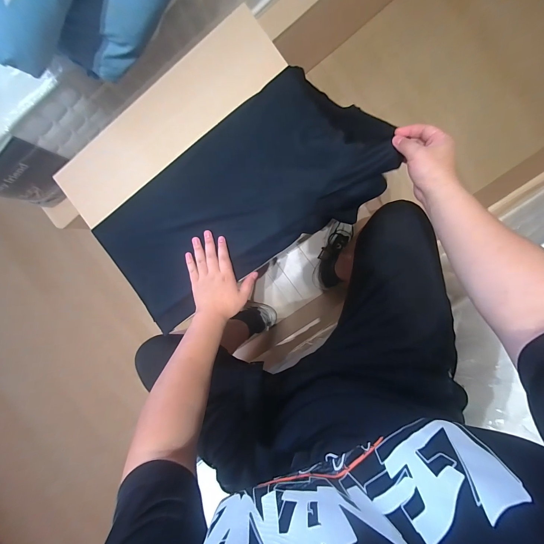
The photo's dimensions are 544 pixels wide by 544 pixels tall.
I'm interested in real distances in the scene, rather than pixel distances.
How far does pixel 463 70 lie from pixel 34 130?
132.7 centimetres

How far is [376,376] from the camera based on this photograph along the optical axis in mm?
421

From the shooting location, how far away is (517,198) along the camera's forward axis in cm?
65.5

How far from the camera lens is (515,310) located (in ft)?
0.96

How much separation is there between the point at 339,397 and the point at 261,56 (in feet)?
2.04

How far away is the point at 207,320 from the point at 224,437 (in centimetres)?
21.8

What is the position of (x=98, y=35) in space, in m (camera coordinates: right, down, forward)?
(-0.307, -0.418, 0.462)

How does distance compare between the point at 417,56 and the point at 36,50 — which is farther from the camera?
the point at 417,56

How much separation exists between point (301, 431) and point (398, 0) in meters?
1.31

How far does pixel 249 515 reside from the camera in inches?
9.10

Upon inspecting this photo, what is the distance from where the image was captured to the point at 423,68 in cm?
94.2

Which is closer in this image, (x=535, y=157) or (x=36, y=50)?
(x=36, y=50)

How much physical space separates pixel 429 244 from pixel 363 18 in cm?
90.9

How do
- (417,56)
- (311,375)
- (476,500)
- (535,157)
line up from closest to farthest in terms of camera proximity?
1. (476,500)
2. (311,375)
3. (535,157)
4. (417,56)

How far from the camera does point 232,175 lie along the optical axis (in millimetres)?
493

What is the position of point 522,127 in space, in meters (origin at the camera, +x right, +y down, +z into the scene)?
(0.884, -0.509, 0.922)

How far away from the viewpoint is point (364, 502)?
219 mm

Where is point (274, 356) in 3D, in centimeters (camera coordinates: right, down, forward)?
(0.6, 24.5, 75.5)

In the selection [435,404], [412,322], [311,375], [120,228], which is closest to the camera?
[435,404]

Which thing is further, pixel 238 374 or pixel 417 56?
pixel 417 56

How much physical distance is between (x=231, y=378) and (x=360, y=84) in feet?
3.44

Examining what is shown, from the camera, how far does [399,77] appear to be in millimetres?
946

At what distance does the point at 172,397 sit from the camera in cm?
35.7
